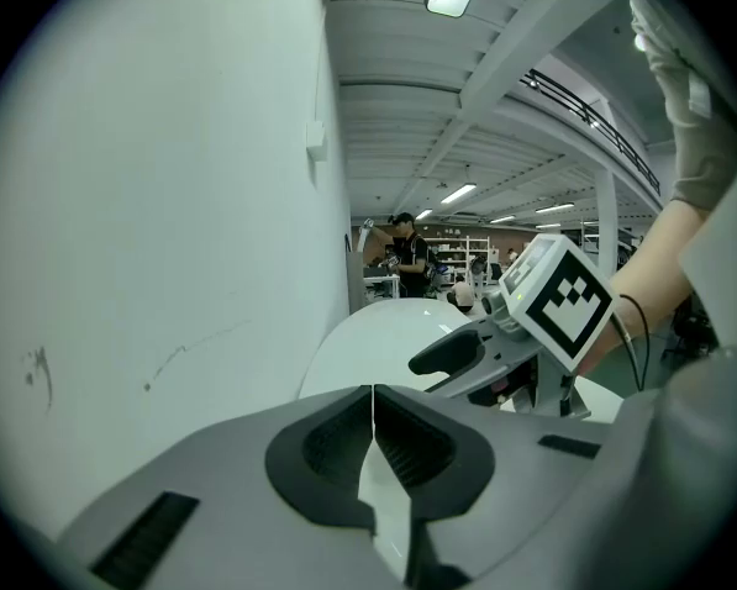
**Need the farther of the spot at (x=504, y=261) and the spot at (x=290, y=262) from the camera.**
The spot at (x=504, y=261) is more distant.

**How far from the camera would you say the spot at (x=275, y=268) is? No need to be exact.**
The camera is 1 ft from the spot at (x=275, y=268).

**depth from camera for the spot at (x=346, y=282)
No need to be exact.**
That's 5 ft.

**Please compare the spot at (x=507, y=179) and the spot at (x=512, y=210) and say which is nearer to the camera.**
Closer: the spot at (x=507, y=179)

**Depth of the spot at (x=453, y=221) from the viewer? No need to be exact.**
13 ft, roughly.

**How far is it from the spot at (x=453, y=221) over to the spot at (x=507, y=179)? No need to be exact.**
Estimated: 5 ft.

